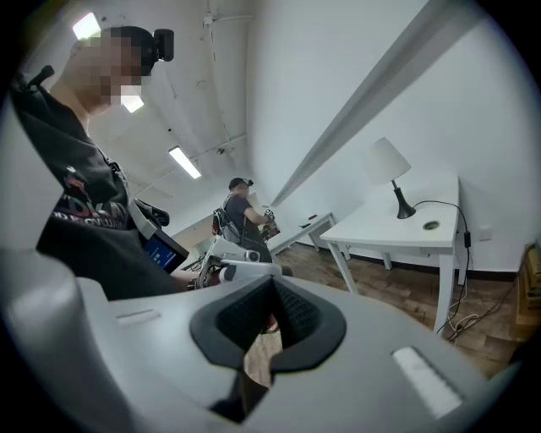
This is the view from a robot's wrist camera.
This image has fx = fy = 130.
Question: Is the lamp at (388, 165) more distant from the camera than 0.3 metres? Yes or no?
Answer: Yes

Question: How much more remote from the camera is the surface at (280, 197) than the surface at (188, 117)? No need to be exact. Reply in plain English.
Answer: Roughly 1.4 metres farther from the camera.

Question: From where the camera is, is the surface at (166, 205) the more distant one compared to the surface at (238, 145)? Yes or no?
Answer: Yes

Question: The surface at (205, 235): how much farther than the surface at (204, 149)? No need to be exact. Reply in plain English.
Answer: Close to 2.0 metres.

Question: Work out how far the surface at (166, 205) is from the lamp at (388, 165). No need to be exact. Reply in plain English.
Answer: I get 5.1 metres.

Question: The surface at (204, 149) from the surface at (238, 145), distance? No need to be exact. Reply in plain English.
Answer: Straight line: 0.8 metres.

Question: Please tell me the depth of the surface at (285, 221) as seen from the camera. No need to be exact. Reply in plain English.
Answer: It's 3.6 metres away.

